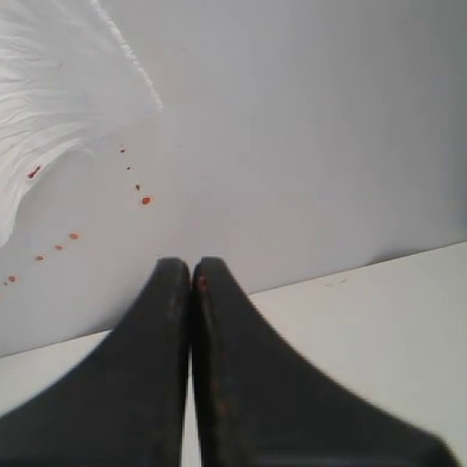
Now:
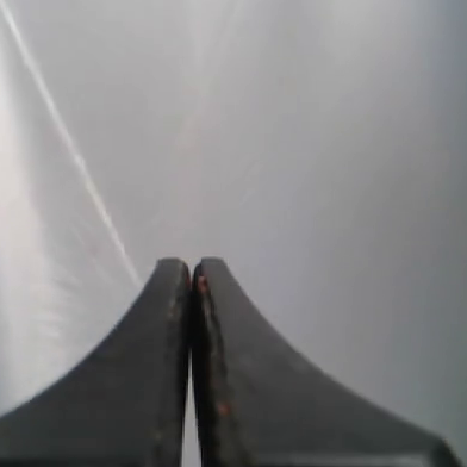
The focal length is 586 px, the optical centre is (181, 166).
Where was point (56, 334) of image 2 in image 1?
[4, 75]
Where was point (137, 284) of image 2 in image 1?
[98, 12]
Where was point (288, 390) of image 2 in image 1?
on the gripper
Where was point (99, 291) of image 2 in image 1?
[51, 22]
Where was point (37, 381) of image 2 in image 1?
out of view
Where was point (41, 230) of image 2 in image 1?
out of view
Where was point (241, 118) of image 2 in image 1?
out of view
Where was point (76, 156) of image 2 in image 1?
out of view
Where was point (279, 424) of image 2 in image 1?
on the gripper
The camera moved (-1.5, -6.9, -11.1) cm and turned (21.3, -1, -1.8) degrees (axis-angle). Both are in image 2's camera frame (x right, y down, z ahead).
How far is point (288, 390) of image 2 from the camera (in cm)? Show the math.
Same point in image 1: it moves with the camera, so can't triangulate
Estimated depth ~ 6.9 cm
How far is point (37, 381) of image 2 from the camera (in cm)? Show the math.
Same point in image 1: out of view, so can't triangulate
Estimated depth ~ 61.1 cm
